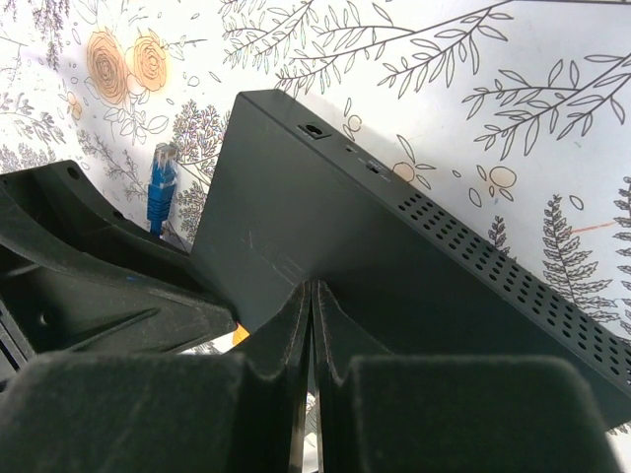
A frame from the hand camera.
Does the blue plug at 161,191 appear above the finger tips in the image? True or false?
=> True
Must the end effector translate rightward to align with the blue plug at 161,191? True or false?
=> False
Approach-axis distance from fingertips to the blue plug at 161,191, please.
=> 78 mm
